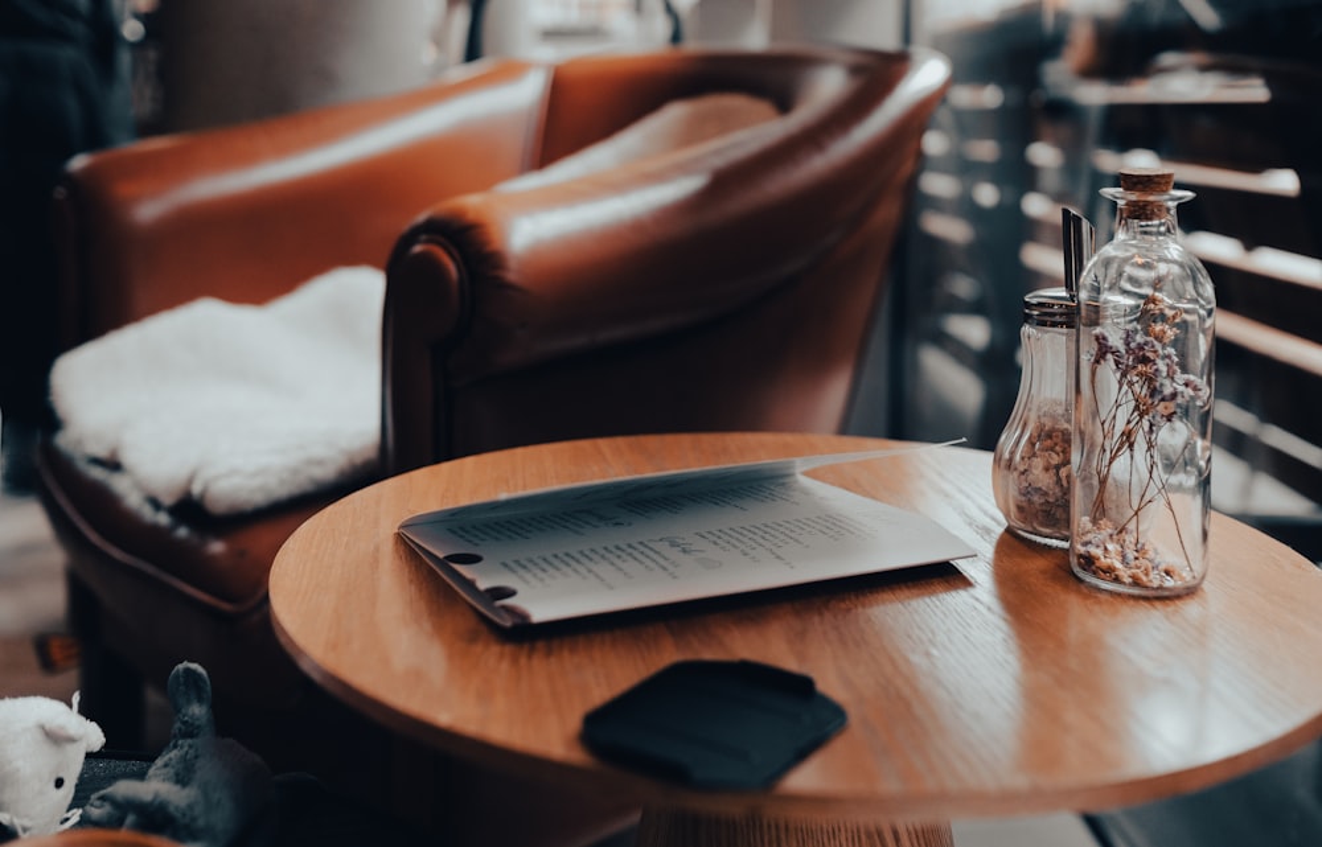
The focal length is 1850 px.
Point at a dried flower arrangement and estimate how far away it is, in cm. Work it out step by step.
Location: (1136, 447)
Edges: (1125, 584), (1152, 294)
Apparent size = sqrt((1152 - 1125)^2 + (584 - 294)^2) = 291 px
Actual size ≈ 14.3 cm
Depth = focal length * actual size / apparent size = 1850 * 14.3 / 291 = 90.9 cm
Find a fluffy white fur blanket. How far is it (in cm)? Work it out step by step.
Location: (233, 397)
Edges: (61, 428), (378, 368)
Apparent size = sqrt((378 - 61)^2 + (428 - 368)^2) = 323 px
Actual size ≈ 26.9 cm
Depth = focal length * actual size / apparent size = 1850 * 26.9 / 323 = 154.1 cm
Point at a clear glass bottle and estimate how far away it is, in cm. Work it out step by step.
Location: (1141, 399)
Edges: (1137, 593), (1145, 169)
Apparent size = sqrt((1145 - 1137)^2 + (593 - 169)^2) = 424 px
Actual size ≈ 20.8 cm
Depth = focal length * actual size / apparent size = 1850 * 20.8 / 424 = 90.8 cm
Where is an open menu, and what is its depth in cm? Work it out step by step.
Location: (669, 539)
Edges: (423, 555), (971, 547)
Apparent size = sqrt((971 - 423)^2 + (555 - 547)^2) = 548 px
Actual size ≈ 27.7 cm
Depth = focal length * actual size / apparent size = 1850 * 27.7 / 548 = 93.5 cm
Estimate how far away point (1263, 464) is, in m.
1.360
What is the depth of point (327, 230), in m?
1.867
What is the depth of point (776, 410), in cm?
157.2
